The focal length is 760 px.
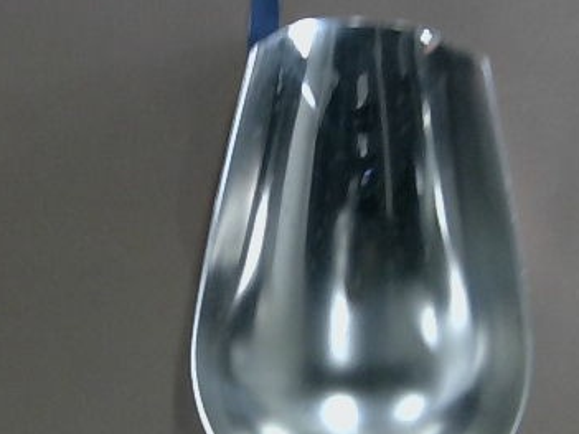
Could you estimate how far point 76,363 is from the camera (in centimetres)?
25.6

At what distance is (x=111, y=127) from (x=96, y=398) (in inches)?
3.65

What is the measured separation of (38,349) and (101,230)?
47 mm

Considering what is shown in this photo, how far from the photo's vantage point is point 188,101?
24.6 cm

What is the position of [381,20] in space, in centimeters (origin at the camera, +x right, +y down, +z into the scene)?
(2.9, -6.3, 24.6)

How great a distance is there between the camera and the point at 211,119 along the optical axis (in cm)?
24.7

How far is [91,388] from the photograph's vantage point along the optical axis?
258 millimetres

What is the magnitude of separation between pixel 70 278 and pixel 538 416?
16.8 centimetres

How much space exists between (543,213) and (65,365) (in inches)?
6.65

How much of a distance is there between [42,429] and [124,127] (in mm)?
108

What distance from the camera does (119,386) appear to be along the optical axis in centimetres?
25.9

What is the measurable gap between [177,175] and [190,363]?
0.211ft

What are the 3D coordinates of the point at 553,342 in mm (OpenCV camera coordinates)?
(90, 43, 266)

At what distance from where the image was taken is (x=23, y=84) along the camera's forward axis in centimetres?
24.2

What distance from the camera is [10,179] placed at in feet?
0.807

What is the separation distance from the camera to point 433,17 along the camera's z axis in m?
0.247

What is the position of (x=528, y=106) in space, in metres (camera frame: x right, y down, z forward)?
(0.078, -0.036, 0.253)

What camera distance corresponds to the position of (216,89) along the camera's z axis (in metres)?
0.246
